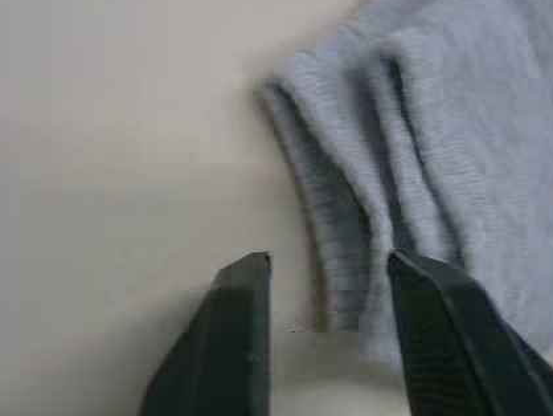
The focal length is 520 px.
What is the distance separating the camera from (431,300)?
0.076m

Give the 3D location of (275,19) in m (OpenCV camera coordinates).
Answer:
(0.000, -0.042, 0.118)

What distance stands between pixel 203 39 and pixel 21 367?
0.072 m

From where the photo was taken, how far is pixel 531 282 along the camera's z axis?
12.2 centimetres

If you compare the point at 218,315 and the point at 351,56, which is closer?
the point at 218,315

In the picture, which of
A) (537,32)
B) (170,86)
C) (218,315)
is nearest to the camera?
(218,315)

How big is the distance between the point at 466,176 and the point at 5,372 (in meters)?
0.096

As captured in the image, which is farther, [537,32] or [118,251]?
[537,32]

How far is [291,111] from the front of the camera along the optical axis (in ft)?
0.360

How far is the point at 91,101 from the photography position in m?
0.097

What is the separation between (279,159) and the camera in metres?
0.112

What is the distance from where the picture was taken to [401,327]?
3.49 inches

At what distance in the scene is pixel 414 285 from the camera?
0.084 m

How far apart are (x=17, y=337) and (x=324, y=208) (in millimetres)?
62

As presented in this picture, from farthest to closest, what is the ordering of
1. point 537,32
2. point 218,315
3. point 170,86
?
point 537,32 → point 170,86 → point 218,315

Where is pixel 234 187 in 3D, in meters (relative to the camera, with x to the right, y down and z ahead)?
(-0.009, -0.004, 0.108)

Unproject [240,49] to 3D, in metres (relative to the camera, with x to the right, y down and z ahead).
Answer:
(-0.008, -0.034, 0.113)

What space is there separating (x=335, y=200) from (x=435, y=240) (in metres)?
0.022

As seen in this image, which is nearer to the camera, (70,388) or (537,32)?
(70,388)

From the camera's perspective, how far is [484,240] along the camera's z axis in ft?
0.368

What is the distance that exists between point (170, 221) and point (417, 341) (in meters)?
0.050

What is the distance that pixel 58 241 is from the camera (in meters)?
0.091
